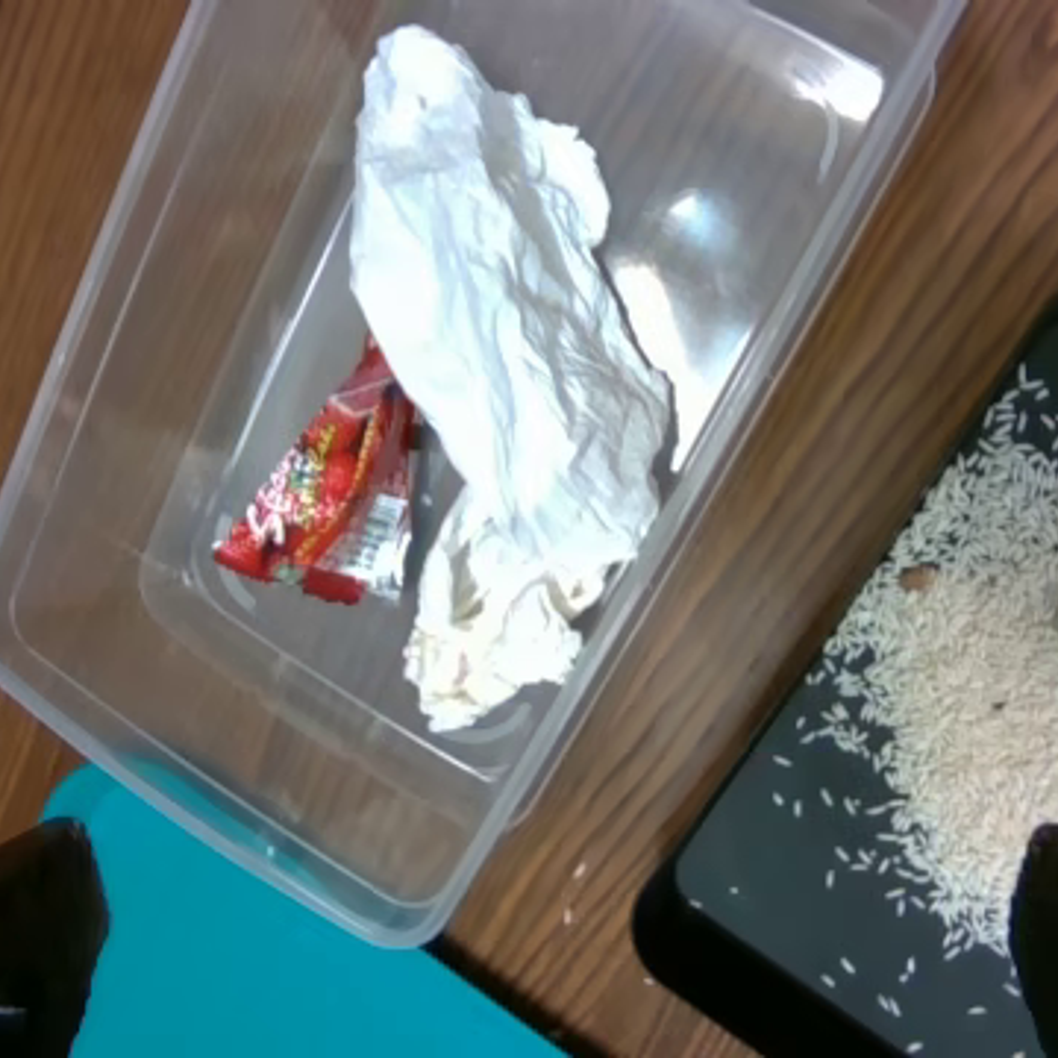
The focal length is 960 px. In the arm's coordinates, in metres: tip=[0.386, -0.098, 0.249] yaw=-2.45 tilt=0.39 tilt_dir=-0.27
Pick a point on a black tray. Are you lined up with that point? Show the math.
Black tray: at (747, 930)
Where the gripper would land: (720, 547)
Gap right in the picture ≈ 0.014 m
Gap up in the picture ≈ -0.143 m
Picture right, in the arm's axes = (cos(yaw), sin(yaw)) = (cos(-2.45), sin(-2.45)) = (-0.770, -0.638)
Picture up, in the arm's axes = (-sin(yaw), cos(yaw)) = (0.638, -0.770)
Move = gap right · picture right + gap up · picture up = 0.014 · (-0.770, -0.638) + (-0.143) · (0.638, -0.770) = (-0.102, 0.101) m
New position = tip + move = (0.386, -0.098) + (-0.102, 0.101) = (0.284, 0.003) m
Length of the move = √((-0.102)² + 0.101²) = 0.144 m
Lined up (within 0.02 m)? 0.144 ≥ 0.02, so no
